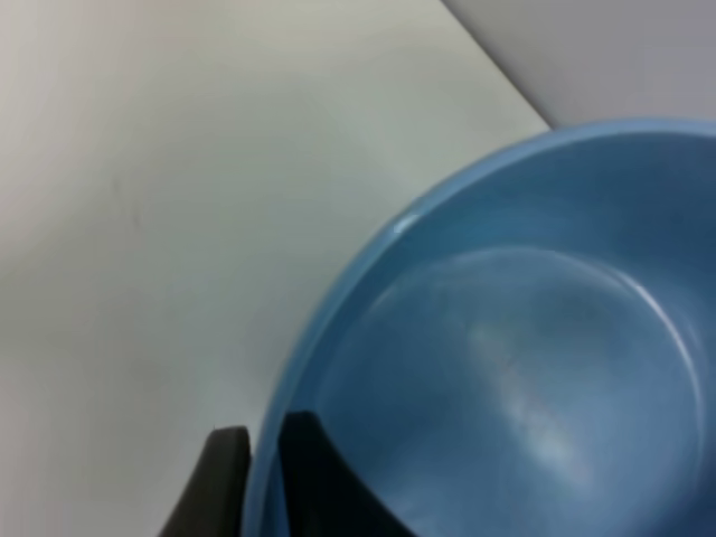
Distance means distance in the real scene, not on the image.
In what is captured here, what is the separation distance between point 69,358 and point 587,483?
0.144 meters

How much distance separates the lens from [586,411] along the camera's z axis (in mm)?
150

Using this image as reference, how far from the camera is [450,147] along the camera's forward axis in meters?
0.233

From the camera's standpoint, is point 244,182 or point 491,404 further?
point 244,182

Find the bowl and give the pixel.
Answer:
(526, 369)

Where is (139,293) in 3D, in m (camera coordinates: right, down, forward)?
(-0.066, 0.006, 0.206)

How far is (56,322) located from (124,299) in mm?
20

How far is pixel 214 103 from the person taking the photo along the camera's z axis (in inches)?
8.73

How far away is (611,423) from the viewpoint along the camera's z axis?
15.1 centimetres

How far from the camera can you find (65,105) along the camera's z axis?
0.213 meters

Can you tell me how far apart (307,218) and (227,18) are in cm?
7.4

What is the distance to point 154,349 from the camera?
0.203 m

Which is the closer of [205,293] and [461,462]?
[461,462]

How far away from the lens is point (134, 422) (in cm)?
19.7

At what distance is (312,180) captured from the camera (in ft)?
0.725

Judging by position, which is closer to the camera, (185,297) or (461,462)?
(461,462)

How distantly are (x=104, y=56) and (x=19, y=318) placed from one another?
8.7 centimetres

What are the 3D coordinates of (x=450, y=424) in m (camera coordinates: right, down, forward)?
(0.020, 0.033, 0.145)
